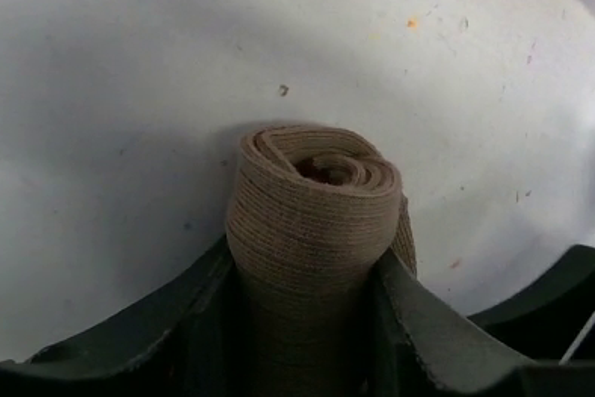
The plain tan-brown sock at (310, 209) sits 1.5 in from the gripper's fingertips.
